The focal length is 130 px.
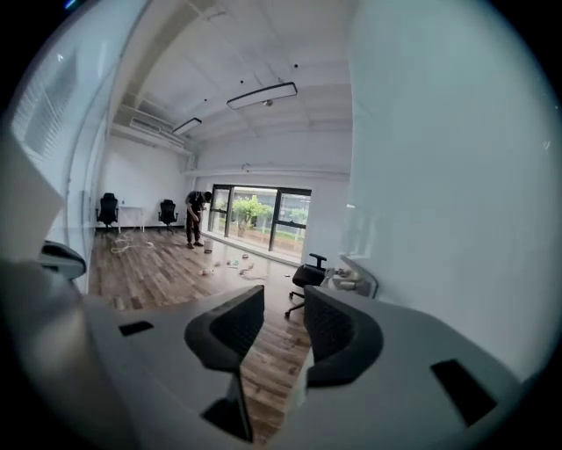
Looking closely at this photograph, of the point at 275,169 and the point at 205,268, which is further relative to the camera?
the point at 275,169

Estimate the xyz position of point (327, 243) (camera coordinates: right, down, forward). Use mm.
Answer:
(989, 462, 2759)

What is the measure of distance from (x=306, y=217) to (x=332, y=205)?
0.748m

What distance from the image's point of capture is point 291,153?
289.2cm

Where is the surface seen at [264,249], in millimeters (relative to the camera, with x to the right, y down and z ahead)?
(-479, 795, 3762)

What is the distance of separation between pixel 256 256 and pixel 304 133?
128.47 inches

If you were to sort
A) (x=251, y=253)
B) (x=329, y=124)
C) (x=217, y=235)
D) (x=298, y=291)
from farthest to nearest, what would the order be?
(x=217, y=235)
(x=251, y=253)
(x=329, y=124)
(x=298, y=291)

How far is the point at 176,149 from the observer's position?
3.633m

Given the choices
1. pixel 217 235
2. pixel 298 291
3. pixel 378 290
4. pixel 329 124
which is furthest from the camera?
pixel 217 235

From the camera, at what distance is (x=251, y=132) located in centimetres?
314.4

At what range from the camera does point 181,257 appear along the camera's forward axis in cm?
228.6

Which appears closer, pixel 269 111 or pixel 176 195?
pixel 269 111

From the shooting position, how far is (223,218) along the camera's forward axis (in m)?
4.382

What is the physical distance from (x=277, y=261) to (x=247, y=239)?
51.51 inches

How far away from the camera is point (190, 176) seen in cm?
435.2

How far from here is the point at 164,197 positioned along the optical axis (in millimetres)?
3827

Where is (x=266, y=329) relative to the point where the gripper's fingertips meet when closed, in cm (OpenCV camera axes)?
(-14.7, 106.5, 104.7)

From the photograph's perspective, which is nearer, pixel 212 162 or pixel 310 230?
pixel 310 230

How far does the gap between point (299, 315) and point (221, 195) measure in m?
4.314

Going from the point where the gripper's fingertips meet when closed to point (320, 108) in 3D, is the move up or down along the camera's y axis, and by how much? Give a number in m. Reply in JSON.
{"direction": "up", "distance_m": 2.319}

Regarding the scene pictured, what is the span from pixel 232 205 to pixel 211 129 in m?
2.515

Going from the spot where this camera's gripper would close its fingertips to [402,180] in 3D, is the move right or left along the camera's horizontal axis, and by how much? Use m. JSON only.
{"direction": "right", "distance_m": 0.222}

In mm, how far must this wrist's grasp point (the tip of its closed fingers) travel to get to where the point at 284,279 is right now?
2524

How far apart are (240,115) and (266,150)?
109.0 centimetres

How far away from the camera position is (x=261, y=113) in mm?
2587

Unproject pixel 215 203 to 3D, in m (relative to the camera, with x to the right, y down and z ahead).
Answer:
(-2.407, -0.666, 4.543)

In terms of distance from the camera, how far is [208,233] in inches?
172.12
